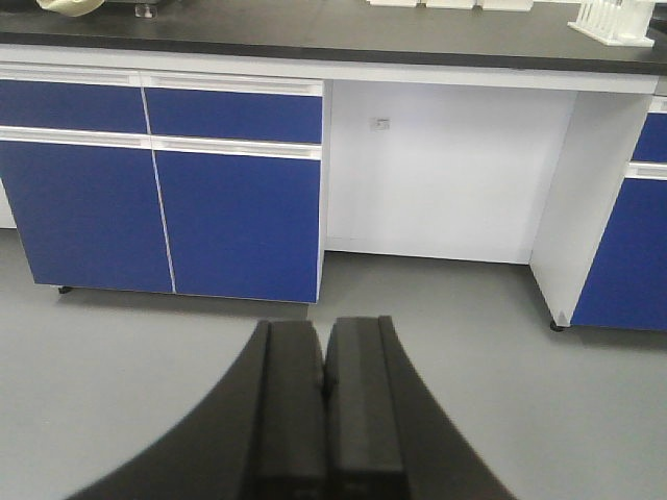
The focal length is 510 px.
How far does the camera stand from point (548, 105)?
4.583 feet

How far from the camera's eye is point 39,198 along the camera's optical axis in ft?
4.183

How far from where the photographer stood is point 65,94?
1130mm

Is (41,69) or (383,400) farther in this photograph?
(41,69)

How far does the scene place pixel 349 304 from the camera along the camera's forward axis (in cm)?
146.1

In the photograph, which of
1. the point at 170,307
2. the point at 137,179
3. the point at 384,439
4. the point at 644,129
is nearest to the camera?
the point at 384,439

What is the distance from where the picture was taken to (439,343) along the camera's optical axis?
133.8 cm

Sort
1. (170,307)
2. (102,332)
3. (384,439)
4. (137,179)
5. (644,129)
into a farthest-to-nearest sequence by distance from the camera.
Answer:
1. (170,307)
2. (102,332)
3. (137,179)
4. (644,129)
5. (384,439)

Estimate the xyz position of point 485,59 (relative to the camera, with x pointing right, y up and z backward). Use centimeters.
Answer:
(31.8, 32.4, -101.0)

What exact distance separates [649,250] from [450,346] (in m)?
0.515

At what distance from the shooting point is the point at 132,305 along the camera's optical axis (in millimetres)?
1435

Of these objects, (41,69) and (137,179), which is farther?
(137,179)

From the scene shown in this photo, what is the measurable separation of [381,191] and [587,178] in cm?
55.7

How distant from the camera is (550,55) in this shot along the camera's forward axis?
1015 mm

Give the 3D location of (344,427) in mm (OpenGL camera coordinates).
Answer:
(3, -32, -81)

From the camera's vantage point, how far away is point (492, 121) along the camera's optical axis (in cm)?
143.3

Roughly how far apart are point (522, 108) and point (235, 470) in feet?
4.897

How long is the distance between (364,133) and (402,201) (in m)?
0.252

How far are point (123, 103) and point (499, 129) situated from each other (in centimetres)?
98.0

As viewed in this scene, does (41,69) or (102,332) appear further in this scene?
(102,332)

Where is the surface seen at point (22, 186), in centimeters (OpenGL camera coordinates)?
(-73.0, 9.4, -126.2)

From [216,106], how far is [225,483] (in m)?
1.114

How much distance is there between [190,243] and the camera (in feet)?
4.295
